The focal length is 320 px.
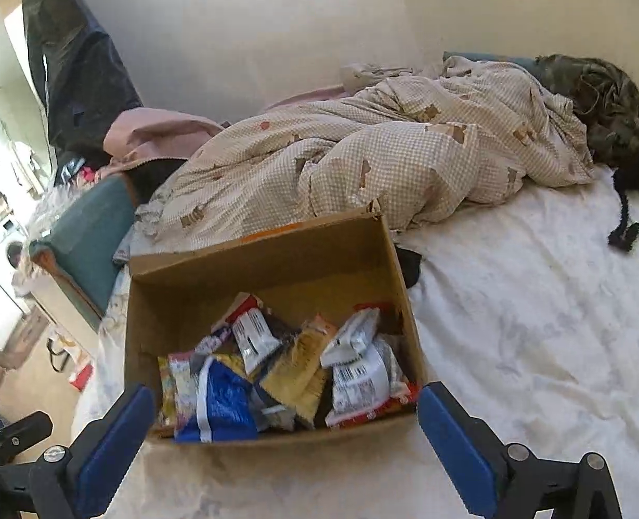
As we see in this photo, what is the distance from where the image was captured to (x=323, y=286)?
1.251 feet

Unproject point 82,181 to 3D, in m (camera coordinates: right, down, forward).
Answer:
(-0.794, -0.297, 0.855)

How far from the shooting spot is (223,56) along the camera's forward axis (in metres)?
1.349

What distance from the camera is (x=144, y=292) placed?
13.08 inches

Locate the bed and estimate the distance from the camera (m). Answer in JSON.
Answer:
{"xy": [532, 343], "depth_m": 0.287}

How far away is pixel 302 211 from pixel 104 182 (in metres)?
0.620

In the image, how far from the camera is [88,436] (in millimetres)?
63

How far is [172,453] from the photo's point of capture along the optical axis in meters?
0.293

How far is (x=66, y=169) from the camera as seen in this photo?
0.867 meters

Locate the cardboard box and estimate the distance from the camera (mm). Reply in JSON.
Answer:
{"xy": [257, 266], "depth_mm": 346}

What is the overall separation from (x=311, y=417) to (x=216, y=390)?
9.2cm

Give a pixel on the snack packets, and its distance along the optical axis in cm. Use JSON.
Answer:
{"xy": [277, 370], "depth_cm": 28.3}

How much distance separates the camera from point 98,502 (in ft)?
0.165

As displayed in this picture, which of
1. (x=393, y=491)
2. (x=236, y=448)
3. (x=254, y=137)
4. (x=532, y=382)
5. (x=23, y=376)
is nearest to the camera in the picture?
(x=393, y=491)

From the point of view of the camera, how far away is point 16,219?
196.2 centimetres

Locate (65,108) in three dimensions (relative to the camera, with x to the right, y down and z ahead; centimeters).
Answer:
(-86.2, -57.3, 77.1)

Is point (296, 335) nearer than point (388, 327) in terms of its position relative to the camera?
Yes

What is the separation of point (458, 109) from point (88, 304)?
865 millimetres

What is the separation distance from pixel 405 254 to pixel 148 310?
0.350 m

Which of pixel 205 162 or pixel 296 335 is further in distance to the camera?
pixel 205 162
